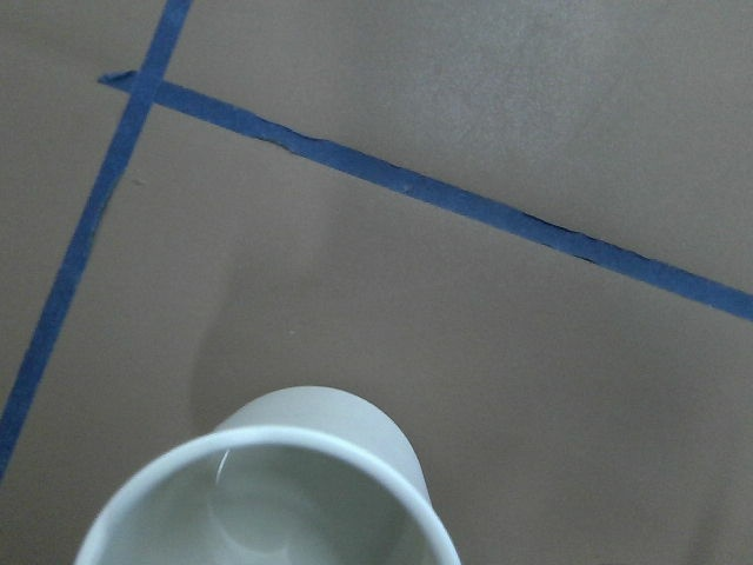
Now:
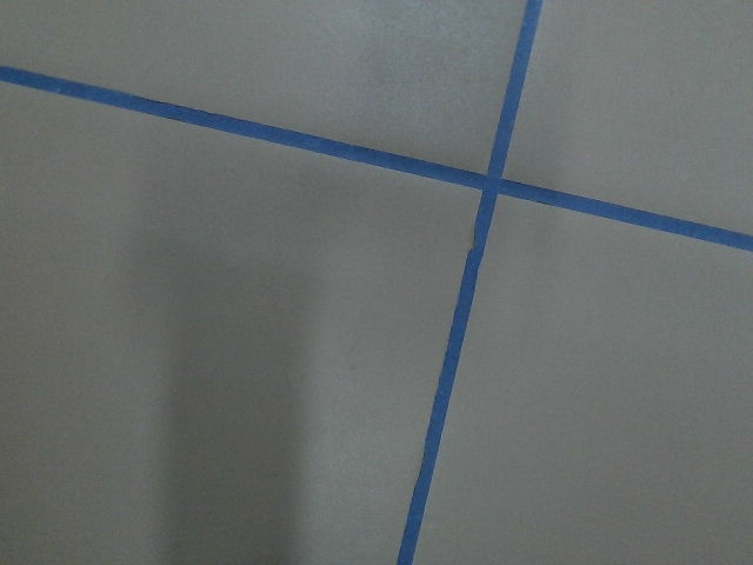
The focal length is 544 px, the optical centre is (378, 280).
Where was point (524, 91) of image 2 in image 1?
out of view
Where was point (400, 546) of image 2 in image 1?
out of view
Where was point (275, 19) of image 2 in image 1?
out of view
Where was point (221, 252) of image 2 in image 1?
[632, 486]
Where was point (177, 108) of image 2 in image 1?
[594, 244]
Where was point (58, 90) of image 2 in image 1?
[406, 188]
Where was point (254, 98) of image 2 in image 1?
[721, 244]
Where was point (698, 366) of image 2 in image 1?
out of view
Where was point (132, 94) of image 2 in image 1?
[525, 212]
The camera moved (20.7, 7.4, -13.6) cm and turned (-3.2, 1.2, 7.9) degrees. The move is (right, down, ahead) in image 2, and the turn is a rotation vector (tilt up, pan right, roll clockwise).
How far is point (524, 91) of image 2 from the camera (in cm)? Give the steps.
In image 1: out of view, so can't triangulate
Depth ≈ 35.5 cm
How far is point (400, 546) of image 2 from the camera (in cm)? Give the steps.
In image 1: out of view, so can't triangulate
Depth ≈ 36.6 cm
